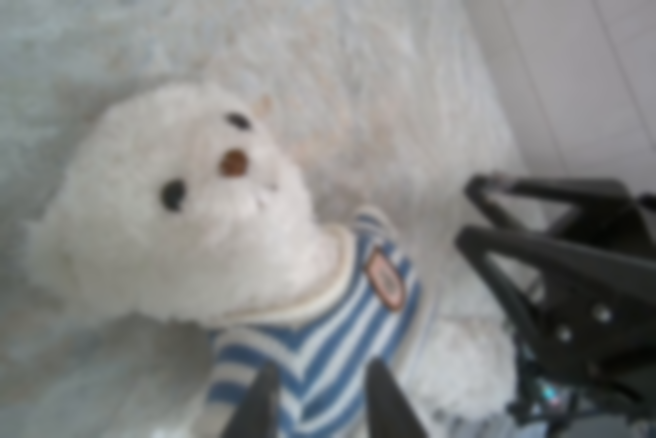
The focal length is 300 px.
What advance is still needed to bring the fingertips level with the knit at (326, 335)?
46 millimeters
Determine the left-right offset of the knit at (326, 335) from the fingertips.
right 4 millimeters
